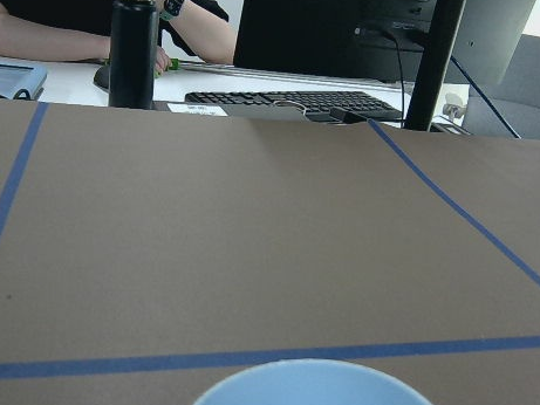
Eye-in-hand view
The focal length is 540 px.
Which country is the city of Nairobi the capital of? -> Nairobi is the capital of Kenya.
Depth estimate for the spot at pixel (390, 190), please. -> 540 millimeters
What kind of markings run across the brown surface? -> Straight blue lines
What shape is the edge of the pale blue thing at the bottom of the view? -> Its visible edge is a smooth, rounded curve.
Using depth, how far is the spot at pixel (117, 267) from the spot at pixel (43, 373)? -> 96 millimeters
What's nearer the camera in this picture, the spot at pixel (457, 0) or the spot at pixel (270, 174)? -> The spot at pixel (270, 174)
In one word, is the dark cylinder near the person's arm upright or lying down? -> Upright
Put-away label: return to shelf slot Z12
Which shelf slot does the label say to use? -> Slot Z12
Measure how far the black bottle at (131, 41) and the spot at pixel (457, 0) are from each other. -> 472 millimeters
